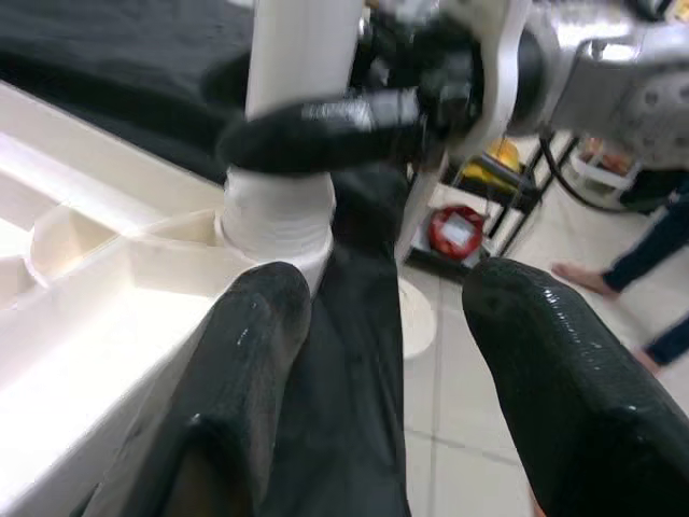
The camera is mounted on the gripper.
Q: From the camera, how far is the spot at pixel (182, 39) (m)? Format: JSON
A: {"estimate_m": 0.387}
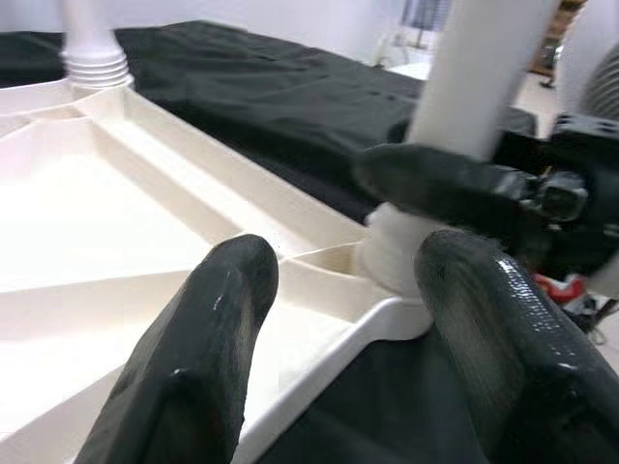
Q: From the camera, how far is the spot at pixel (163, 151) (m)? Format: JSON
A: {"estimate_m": 0.309}
